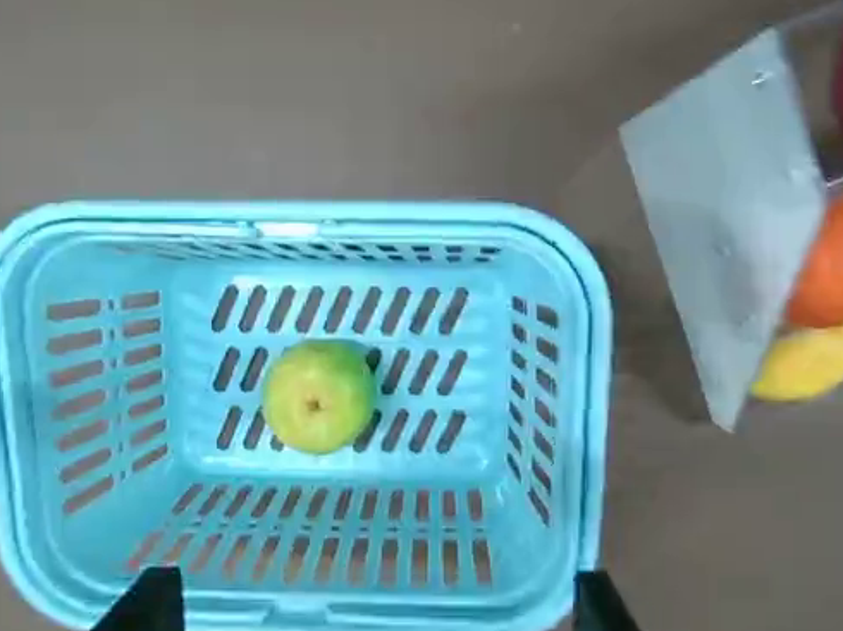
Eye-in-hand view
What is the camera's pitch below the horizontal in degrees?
roughly 85 degrees

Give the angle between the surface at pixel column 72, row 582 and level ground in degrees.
roughly 75 degrees

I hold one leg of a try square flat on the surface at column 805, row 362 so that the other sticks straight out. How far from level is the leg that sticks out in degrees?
roughly 75 degrees

